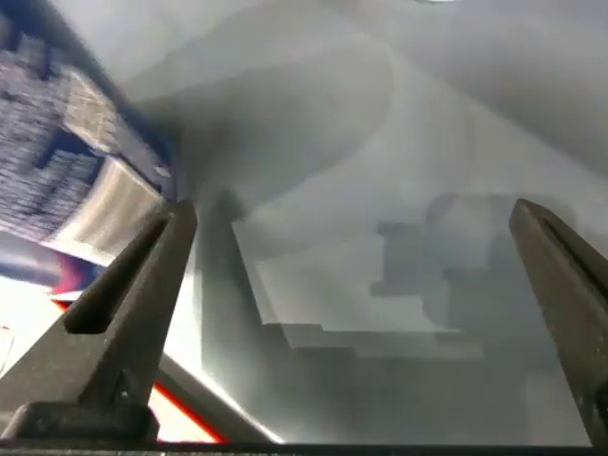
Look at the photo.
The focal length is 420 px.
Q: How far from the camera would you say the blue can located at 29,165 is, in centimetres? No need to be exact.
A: About 8 centimetres.
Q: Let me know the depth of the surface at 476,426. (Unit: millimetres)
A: I'd say 122 millimetres.
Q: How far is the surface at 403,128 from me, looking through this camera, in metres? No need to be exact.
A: 0.15 metres or so.
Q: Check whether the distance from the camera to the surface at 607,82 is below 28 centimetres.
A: yes
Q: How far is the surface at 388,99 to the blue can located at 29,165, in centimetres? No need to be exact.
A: The distance is about 12 centimetres.
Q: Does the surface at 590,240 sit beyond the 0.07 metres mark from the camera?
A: yes
